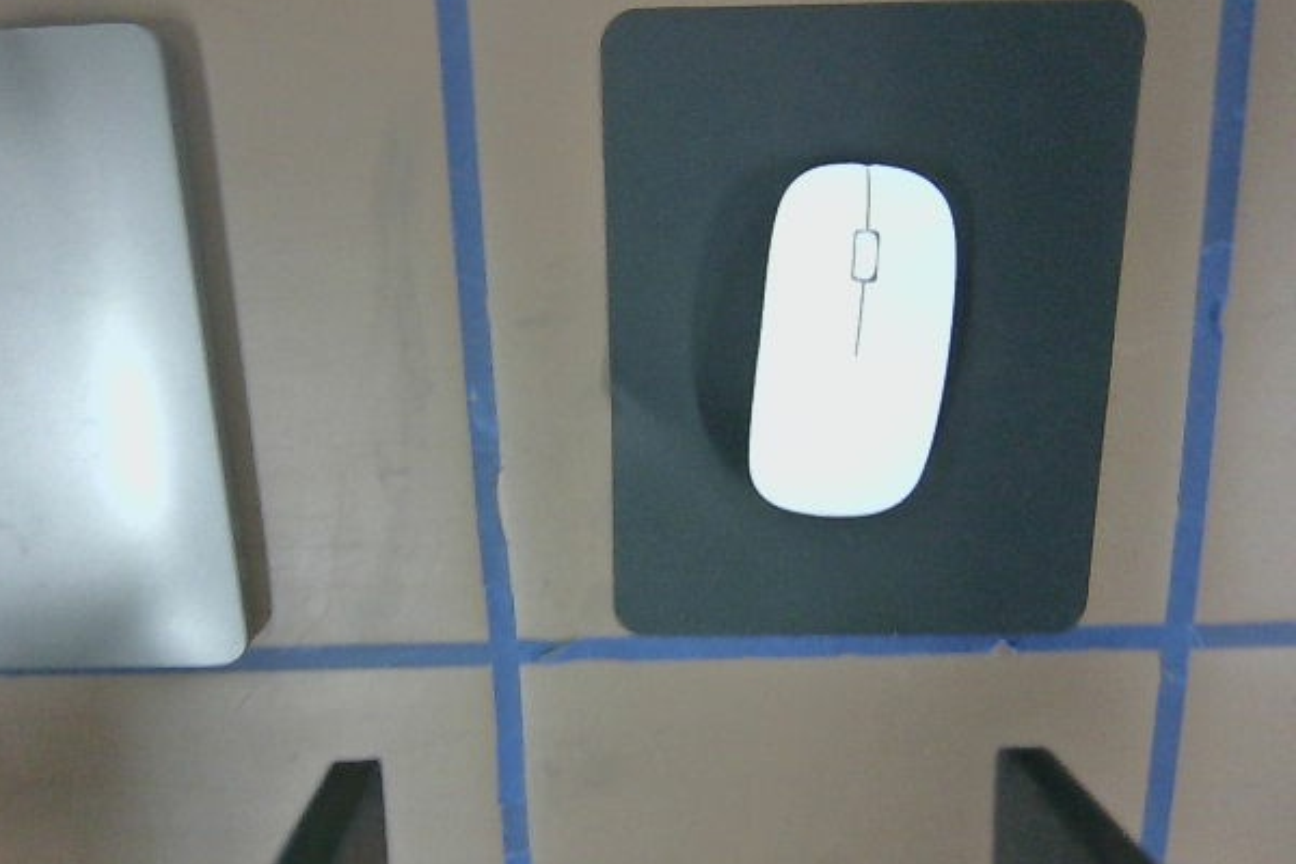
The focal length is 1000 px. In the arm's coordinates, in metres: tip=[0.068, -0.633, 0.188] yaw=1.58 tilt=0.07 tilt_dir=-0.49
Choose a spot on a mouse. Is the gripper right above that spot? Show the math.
Mouse: at (860, 253)
Where the gripper would land: (662, 488)
Offset right in the picture ≈ 0.060 m
Offset up in the picture ≈ 0.078 m
Picture right, in the arm's axes = (cos(yaw), sin(yaw)) = (cos(1.58), sin(1.58)) = (-0.009, 1.000)
Picture up, in the arm's axes = (-sin(yaw), cos(yaw)) = (-1.000, -0.009)
Move = offset right * picture right + offset up * picture up = 0.060 * (-0.009, 1.000) + 0.078 * (-1.000, -0.009) = (-0.079, 0.059) m
Goal = tip + move = (0.068, -0.633) + (-0.079, 0.059) = (-0.011, -0.574) m
Distance to move = sqrt((-0.079)^2 + 0.059^2) = 0.099 m
Lined up (within 0.02 m)? 0.099 >= 0.02, so no
